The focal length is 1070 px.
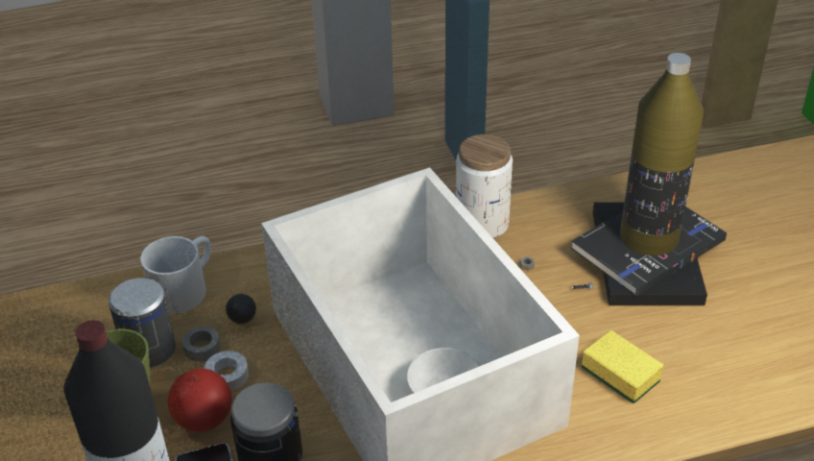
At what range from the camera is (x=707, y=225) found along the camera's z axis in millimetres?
1643

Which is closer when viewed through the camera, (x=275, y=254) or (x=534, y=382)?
(x=534, y=382)

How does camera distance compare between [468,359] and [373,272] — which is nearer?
[468,359]

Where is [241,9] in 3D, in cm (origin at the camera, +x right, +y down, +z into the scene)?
(-59.7, -79.8, 387.3)

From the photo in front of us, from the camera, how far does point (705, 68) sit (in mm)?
3512

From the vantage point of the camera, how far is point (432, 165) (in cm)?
314.2

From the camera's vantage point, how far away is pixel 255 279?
162.6cm

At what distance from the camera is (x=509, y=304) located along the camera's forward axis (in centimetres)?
141.6

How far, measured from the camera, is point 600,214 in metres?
1.690

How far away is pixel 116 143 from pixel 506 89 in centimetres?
122.6

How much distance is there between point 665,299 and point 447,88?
1627 mm

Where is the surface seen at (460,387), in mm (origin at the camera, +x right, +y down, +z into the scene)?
(61, 181, 1239)

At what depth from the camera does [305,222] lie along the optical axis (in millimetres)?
1481

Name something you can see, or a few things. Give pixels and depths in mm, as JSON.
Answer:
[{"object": "jar", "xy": [486, 181], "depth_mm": 1603}]

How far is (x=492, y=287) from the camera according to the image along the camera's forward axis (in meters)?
1.446

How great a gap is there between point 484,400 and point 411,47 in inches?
98.85

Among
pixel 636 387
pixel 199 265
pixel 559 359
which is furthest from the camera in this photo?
pixel 199 265

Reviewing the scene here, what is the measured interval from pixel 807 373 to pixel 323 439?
662mm
